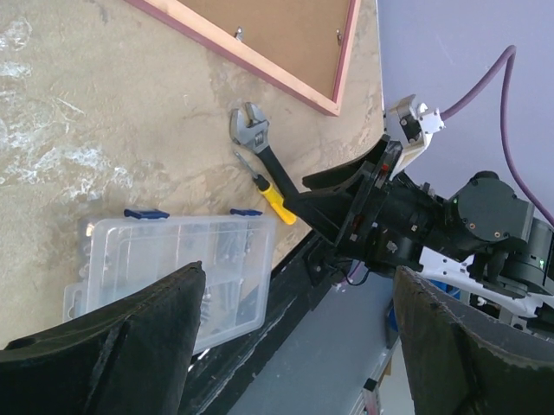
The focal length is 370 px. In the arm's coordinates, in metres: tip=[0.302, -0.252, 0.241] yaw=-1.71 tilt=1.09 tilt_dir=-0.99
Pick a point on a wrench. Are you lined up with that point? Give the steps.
Wrench: at (248, 123)
Spot straight below the gripper: (51, 203)
Gap right in the image ≈ 0.202 m
Gap up in the image ≈ 0.061 m
Image right, in the arm's axes = (cos(yaw), sin(yaw)) = (cos(-1.71), sin(-1.71)) = (-0.139, -0.990)
Image up, in the arm's axes = (-sin(yaw), cos(yaw)) = (0.990, -0.139)
Move = gap right × image right + gap up × image up = 0.202 × (-0.139, -0.990) + 0.061 × (0.990, -0.139) = (0.032, -0.208) m
Goal = tip + move = (0.302, -0.252) + (0.032, -0.208) = (0.334, -0.460) m
Length of the move = √(0.032² + (-0.208)²) = 0.210 m
Lined up (within 0.02 m)? 0.210 ≥ 0.02, so no
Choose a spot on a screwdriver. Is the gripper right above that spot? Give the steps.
Screwdriver: at (266, 189)
Spot straight below the gripper: (51, 203)
Gap right in the image ≈ 0.226 m
Gap up in the image ≈ -0.018 m (measured parallel to the ground, though from here the point appears above the landing spot)
Image right, in the arm's axes = (cos(yaw), sin(yaw)) = (cos(-1.71), sin(-1.71)) = (-0.139, -0.990)
Image up, in the arm's axes = (-sin(yaw), cos(yaw)) = (0.990, -0.139)
Move = gap right × image right + gap up × image up = 0.226 × (-0.139, -0.990) + (-0.018) × (0.990, -0.139) = (-0.049, -0.221) m
Goal = tip + move = (0.302, -0.252) + (-0.049, -0.221) = (0.253, -0.473) m
Length of the move = √((-0.049)² + (-0.221)²) = 0.226 m
Lined up (within 0.02 m)? 0.226 ≥ 0.02, so no
